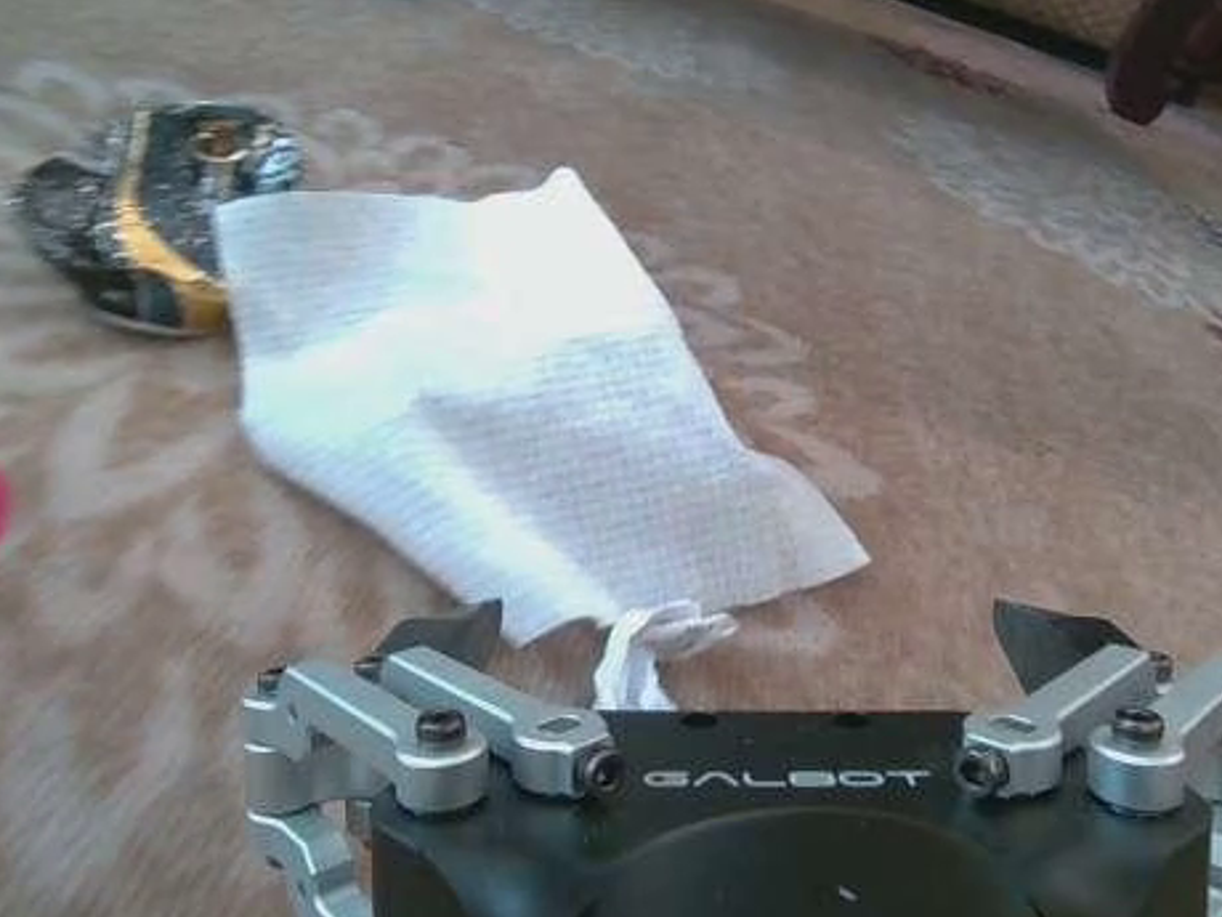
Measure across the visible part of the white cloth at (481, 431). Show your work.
Real span ≈ 11.2 cm
Edge pixels: (364, 522), (661, 293)
Apparent span = √((661 − 364)² + (522 − 293)²) = 375 px
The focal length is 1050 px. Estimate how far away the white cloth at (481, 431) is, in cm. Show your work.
Distance from the camera = focal length × real span / apparent span = 1050 × 11.2 / 375 = 31.4 cm
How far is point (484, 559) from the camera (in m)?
0.28
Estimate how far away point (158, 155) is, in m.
0.36
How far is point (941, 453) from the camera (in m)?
0.44
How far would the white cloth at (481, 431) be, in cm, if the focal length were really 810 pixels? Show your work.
Distance from the camera = focal length × real span / apparent span = 810 × 11.2 / 375 = 24.2 cm
